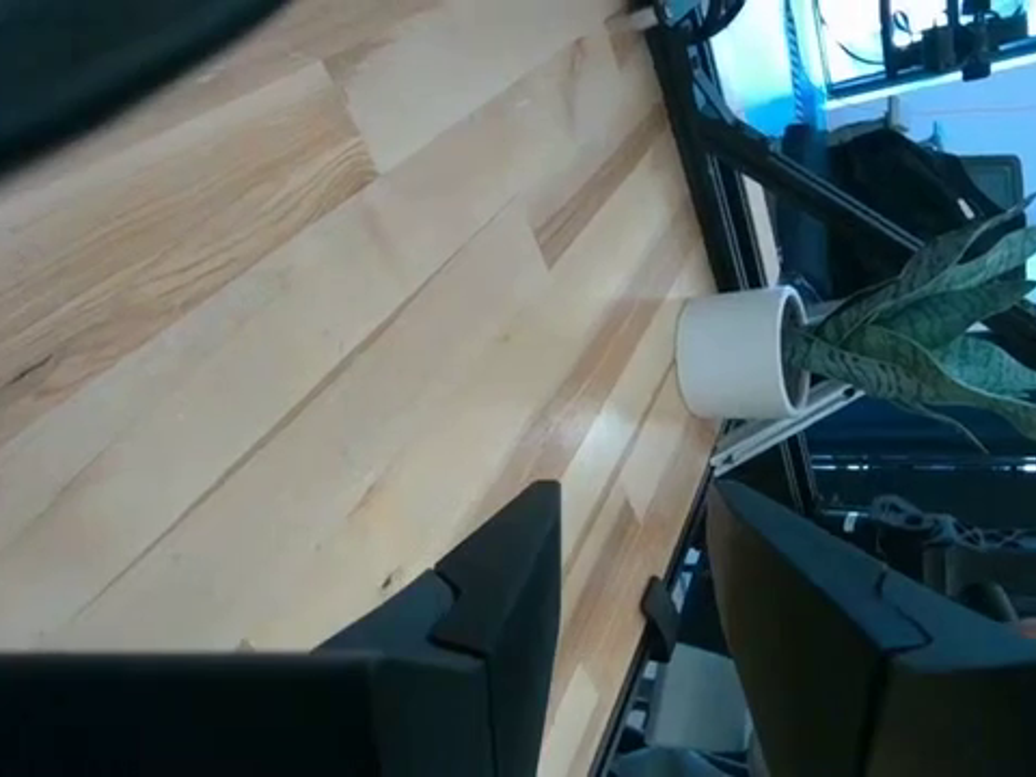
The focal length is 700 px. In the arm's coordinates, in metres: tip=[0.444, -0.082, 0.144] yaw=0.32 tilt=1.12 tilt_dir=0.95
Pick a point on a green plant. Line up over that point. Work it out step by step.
Green plant: at (739, 352)
Where the gripper would land: (131, 528)
Offset right in the image ~ 0.360 m
Offset up in the image ~ 0.126 m
Image right, in the arm's axes = (cos(yaw), sin(yaw)) = (cos(0.32), sin(0.32)) = (0.949, 0.315)
Image up, in the arm's axes = (-sin(yaw), cos(yaw)) = (-0.315, 0.949)
Move = offset right * image right + offset up * image up = 0.360 * (0.949, 0.315) + 0.126 * (-0.315, 0.949) = (0.302, 0.233) m
New position = tip + move = (0.444, -0.082) + (0.302, 0.233) = (0.746, 0.151) m
Length of the move = sqrt(0.302**2 + 0.233**2) = 0.381 m
Already lined up (within 0.02 m)? 0.381 >= 0.02, so no
